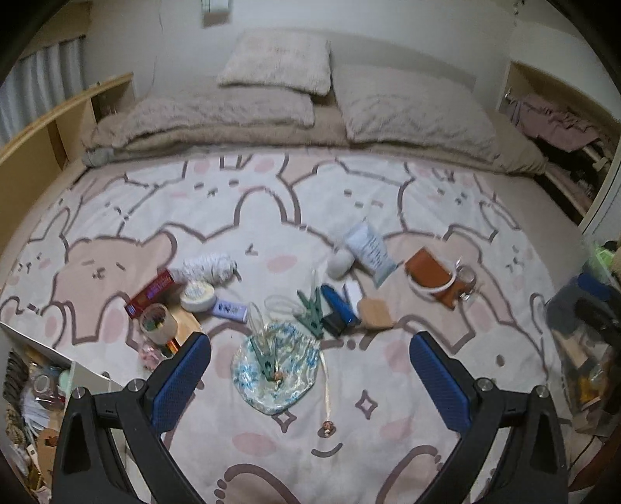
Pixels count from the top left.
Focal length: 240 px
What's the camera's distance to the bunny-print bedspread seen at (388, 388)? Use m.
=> 0.253 m
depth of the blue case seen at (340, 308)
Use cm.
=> 30.1 cm
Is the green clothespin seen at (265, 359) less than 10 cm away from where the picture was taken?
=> no
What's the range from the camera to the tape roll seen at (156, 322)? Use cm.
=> 25.5 cm
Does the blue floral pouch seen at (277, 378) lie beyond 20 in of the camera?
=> no
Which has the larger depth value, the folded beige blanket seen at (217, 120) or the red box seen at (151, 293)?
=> the folded beige blanket
